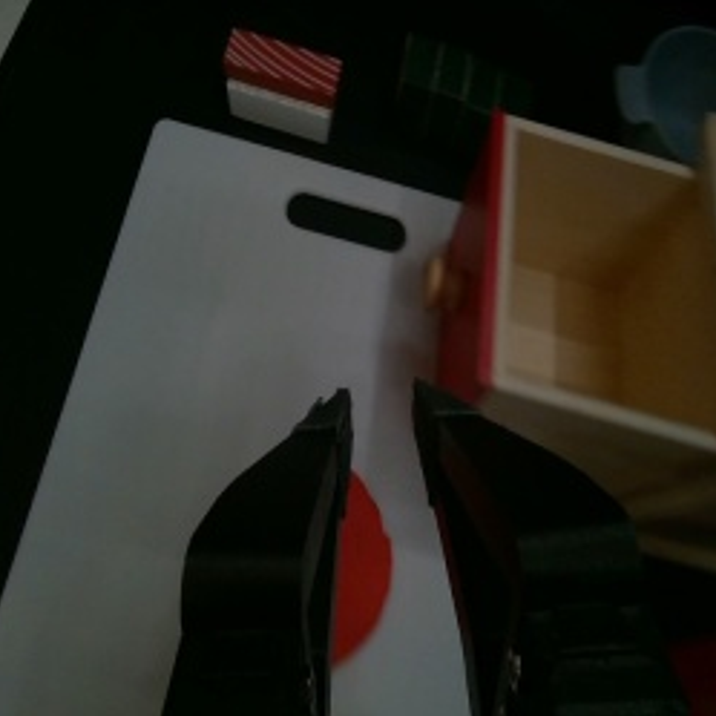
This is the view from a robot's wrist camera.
In terms of distance to the camera, between point [225, 214] and point [136, 631] the larger belongs to point [225, 214].
Checking point [363, 510] against point [242, 199], the one with less depth is point [363, 510].
The camera depth at point [56, 334] is 19.4 centimetres.
